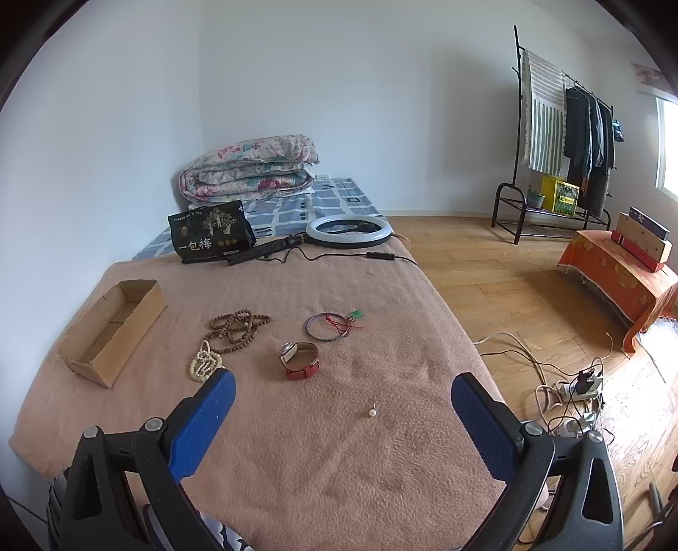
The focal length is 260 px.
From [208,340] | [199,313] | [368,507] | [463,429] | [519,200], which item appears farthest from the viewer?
[519,200]

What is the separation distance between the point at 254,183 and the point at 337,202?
0.46m

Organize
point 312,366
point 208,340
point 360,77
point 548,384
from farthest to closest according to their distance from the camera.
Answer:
point 360,77 > point 548,384 > point 208,340 > point 312,366

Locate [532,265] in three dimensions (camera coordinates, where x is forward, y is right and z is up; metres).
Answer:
(1.250, 1.150, 0.170)

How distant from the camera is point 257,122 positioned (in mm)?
1396

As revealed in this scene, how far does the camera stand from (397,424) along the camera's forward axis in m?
0.28

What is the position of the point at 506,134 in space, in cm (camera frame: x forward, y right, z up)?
(151.6, 135.5, 130.4)

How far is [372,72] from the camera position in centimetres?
126.9

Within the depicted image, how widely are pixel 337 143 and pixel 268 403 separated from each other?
1703 mm

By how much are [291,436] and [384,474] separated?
0.12 meters

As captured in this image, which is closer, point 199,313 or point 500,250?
point 199,313

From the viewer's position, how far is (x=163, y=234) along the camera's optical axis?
986 mm

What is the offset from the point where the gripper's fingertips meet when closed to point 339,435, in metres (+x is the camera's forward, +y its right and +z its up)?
(0.146, -0.003, -0.130)

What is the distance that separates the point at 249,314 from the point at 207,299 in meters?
0.14

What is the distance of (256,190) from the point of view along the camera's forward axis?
3.997 feet

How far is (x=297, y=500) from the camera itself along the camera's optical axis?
20.7 centimetres

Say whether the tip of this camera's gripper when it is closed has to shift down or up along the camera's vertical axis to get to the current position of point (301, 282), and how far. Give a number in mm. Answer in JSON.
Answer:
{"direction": "up", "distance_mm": 63}

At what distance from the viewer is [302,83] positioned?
4.189 feet

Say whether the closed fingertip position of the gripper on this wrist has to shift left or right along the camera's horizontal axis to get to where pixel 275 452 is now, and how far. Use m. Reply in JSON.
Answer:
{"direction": "left", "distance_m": 0.077}

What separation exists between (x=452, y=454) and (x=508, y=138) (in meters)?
2.32

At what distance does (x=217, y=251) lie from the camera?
0.65m

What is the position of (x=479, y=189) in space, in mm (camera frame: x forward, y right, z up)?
(1806, 1139, 860)

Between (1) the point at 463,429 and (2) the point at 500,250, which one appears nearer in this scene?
(1) the point at 463,429

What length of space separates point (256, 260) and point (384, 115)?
148.2cm

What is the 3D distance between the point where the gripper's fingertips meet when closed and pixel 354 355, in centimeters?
26.0

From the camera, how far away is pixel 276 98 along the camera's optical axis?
4.318 feet

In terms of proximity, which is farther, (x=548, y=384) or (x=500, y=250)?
(x=500, y=250)
